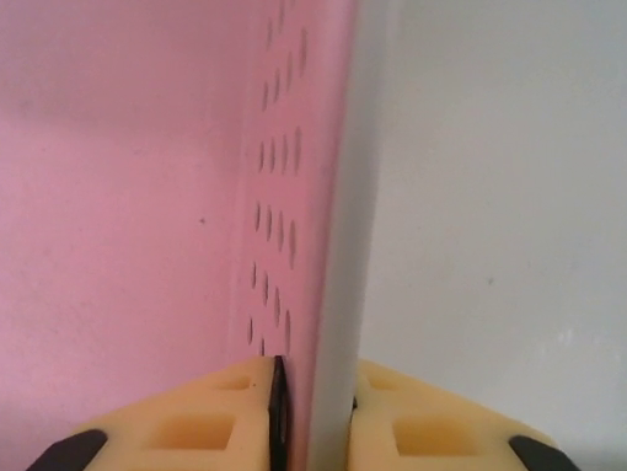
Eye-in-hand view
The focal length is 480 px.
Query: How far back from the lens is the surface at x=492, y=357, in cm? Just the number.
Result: 16.2
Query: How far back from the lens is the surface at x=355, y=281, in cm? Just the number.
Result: 6.9
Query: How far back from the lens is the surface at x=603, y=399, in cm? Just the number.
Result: 17.1
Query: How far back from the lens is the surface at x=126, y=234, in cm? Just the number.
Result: 13.8
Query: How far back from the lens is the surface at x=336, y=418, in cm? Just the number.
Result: 6.9
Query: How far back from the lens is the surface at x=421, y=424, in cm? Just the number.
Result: 7.1
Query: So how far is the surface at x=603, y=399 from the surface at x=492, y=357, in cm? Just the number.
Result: 4.7
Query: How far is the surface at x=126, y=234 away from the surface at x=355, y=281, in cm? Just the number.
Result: 9.2
